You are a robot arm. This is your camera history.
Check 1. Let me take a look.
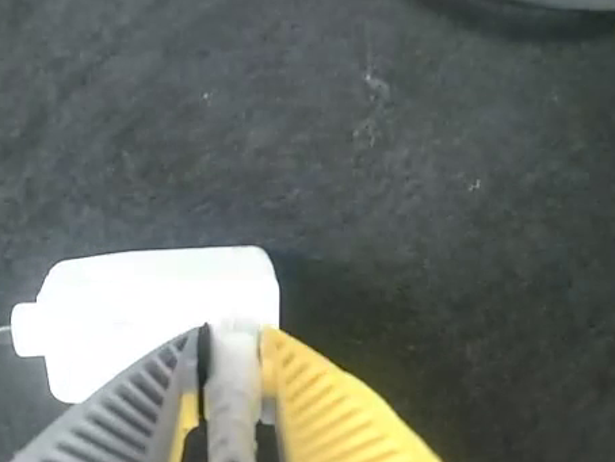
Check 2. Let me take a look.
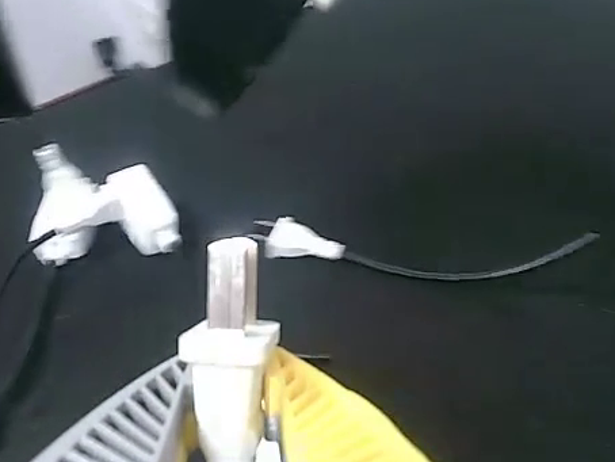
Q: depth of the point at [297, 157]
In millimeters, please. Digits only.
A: 418
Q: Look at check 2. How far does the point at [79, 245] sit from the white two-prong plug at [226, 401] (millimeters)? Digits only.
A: 271
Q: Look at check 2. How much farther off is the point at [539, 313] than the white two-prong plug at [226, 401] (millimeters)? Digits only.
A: 208
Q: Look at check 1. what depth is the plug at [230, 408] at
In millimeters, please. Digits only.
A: 117
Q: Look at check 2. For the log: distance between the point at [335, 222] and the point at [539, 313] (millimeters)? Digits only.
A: 120
